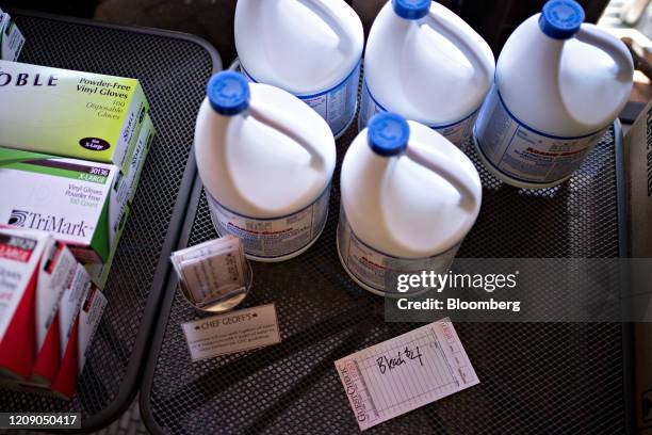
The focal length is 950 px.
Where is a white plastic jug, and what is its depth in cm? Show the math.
Location: (263, 165)
Endpoints: (231, 71), (293, 255)
Apparent size = √((293 − 231)² + (255 − 71)²) = 194 px
Actual size ≈ 21.6 cm
Distance from the camera = focal length × actual size / apparent size = 950 × 21.6 / 194 = 105.8 cm
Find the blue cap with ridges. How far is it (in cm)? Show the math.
Location: (228, 93)
Endpoints: (215, 75), (242, 111)
Apparent size = √((242 − 215)² + (111 − 75)²) = 45 px
Actual size ≈ 4.8 cm
Distance from the camera = focal length × actual size / apparent size = 950 × 4.8 / 45 = 101.3 cm
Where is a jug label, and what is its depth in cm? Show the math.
Location: (527, 146)
Endpoints: (475, 126), (580, 165)
Apparent size = √((580 − 475)² + (165 − 126)²) = 112 px
Actual size ≈ 14.0 cm
Distance from the camera = focal length × actual size / apparent size = 950 × 14.0 / 112 = 118.8 cm
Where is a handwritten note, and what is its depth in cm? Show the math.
Location: (405, 373)
Endpoints: (346, 395), (463, 351)
Apparent size = √((463 − 346)² + (395 − 351)²) = 125 px
Actual size ≈ 15.7 cm
Distance from the camera = focal length × actual size / apparent size = 950 × 15.7 / 125 = 119.3 cm
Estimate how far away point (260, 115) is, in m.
1.026
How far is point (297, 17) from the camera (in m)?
1.122
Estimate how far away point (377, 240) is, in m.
1.062
